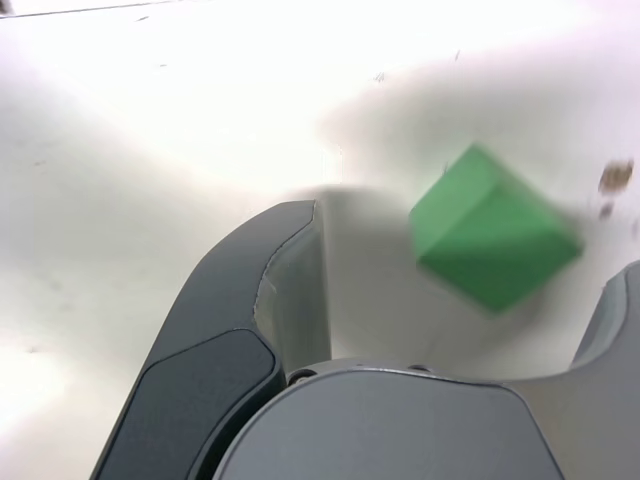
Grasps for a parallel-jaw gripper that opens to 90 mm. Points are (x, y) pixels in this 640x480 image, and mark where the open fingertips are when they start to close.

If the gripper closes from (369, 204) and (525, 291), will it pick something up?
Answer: Yes

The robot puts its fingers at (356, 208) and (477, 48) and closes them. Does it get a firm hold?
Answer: No

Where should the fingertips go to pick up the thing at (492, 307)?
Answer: [[390, 231], [578, 203]]

